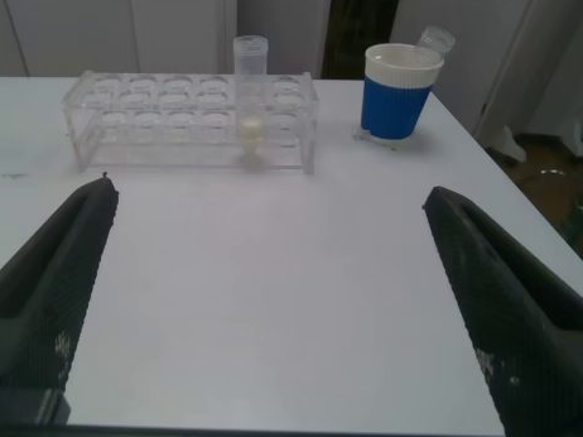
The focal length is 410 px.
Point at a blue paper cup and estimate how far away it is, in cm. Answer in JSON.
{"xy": [398, 97], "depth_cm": 41.6}
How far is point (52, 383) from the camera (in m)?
0.08
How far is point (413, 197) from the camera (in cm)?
38.2
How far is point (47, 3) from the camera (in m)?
1.25
